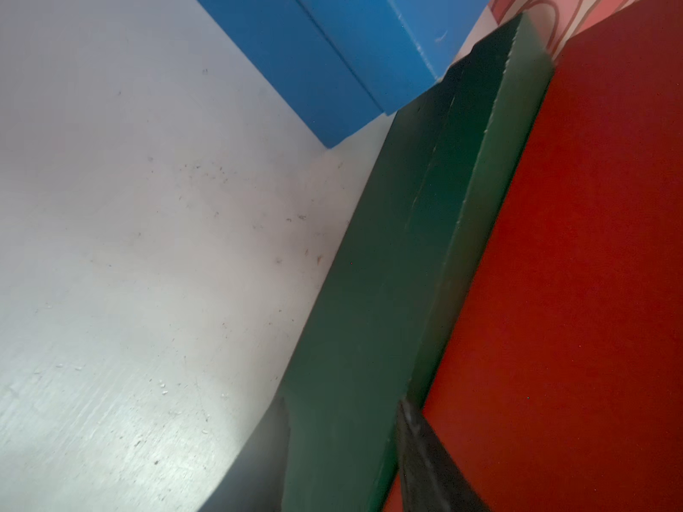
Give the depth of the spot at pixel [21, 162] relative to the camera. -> 145 millimetres
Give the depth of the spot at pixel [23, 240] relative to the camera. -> 145 millimetres
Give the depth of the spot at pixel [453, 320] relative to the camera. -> 137 millimetres
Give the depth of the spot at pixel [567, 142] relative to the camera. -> 142 millimetres
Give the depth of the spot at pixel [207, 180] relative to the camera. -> 192 millimetres
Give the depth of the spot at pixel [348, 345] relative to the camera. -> 169 millimetres
